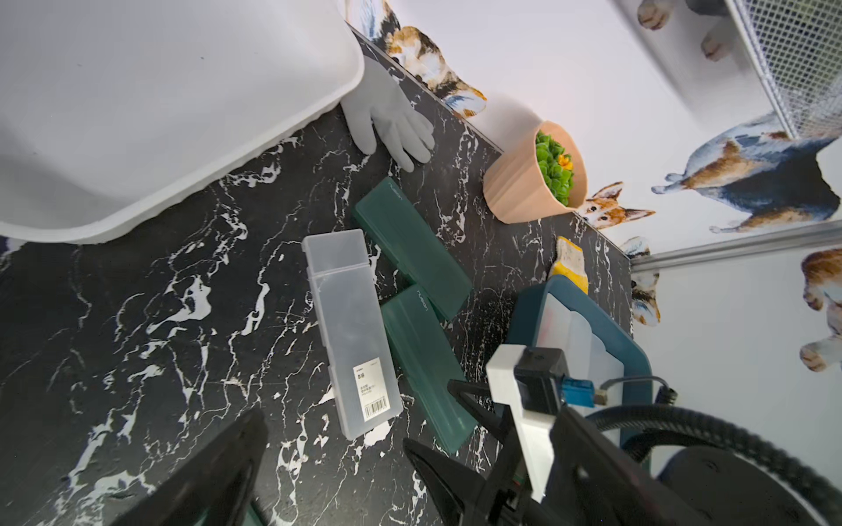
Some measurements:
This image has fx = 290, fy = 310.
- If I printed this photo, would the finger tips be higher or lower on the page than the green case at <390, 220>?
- Lower
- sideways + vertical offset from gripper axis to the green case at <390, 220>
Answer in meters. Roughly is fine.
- 0.03 meters to the left and 0.04 meters down
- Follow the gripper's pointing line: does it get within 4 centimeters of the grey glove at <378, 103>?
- No
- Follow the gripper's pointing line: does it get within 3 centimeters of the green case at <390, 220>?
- No
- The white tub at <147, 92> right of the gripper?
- No
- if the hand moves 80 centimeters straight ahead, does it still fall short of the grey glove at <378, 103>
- No
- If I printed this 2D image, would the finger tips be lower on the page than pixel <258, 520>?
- No
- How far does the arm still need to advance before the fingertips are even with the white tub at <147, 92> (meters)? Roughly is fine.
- 0.26 meters
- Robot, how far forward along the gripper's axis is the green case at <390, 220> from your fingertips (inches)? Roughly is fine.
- 12 inches
